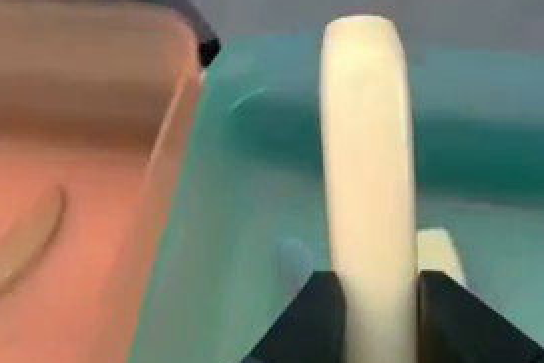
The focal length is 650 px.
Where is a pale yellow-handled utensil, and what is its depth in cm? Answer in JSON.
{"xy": [369, 190], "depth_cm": 9.9}
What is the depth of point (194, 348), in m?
0.21
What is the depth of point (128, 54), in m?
0.23
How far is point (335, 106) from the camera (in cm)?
10.3
